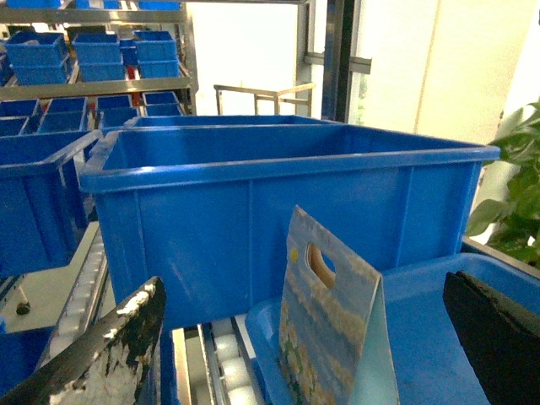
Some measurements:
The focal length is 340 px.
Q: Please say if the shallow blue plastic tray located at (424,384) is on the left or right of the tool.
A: Right
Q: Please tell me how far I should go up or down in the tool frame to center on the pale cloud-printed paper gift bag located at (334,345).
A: 0.113 m down
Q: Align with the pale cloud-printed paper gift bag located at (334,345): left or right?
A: Right
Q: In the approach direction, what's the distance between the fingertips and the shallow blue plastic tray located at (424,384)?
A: 0.100 m
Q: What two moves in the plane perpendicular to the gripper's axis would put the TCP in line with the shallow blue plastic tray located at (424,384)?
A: 0.122 m right / 0.214 m down
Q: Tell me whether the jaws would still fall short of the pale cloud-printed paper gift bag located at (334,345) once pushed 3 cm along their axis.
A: Yes
